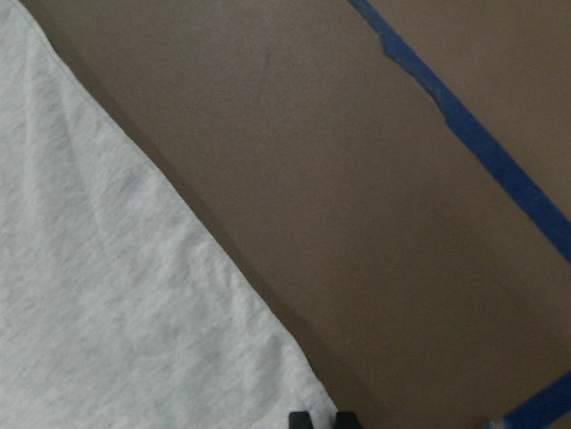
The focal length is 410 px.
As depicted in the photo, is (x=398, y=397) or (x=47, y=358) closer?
(x=398, y=397)

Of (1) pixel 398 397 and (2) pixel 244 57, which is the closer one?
(1) pixel 398 397

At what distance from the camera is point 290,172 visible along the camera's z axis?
0.177 meters

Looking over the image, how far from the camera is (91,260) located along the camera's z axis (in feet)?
0.610

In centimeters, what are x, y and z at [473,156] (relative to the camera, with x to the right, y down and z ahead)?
(7.4, -2.2, 16.3)

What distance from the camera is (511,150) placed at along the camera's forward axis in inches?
6.32

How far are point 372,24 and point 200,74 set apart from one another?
8.1 cm

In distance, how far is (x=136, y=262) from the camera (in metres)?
0.181

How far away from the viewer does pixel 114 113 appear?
0.652 ft

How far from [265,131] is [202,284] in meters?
0.071

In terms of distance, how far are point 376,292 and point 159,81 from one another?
13.9 centimetres

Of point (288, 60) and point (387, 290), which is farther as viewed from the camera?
point (288, 60)

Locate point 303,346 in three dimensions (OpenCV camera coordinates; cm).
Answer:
(0.7, 5.3, 16.4)

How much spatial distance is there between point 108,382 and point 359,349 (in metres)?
0.107

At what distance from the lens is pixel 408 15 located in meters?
0.177

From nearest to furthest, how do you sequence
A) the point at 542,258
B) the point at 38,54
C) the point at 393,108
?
1. the point at 542,258
2. the point at 393,108
3. the point at 38,54

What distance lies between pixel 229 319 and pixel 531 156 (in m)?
0.135

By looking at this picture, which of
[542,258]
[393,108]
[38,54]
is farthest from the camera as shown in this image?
[38,54]

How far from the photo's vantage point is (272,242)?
0.568 ft

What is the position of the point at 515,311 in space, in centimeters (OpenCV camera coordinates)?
(8.4, 3.6, 15.1)

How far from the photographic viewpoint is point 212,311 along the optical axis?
17.1 centimetres

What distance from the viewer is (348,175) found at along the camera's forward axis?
17.1cm
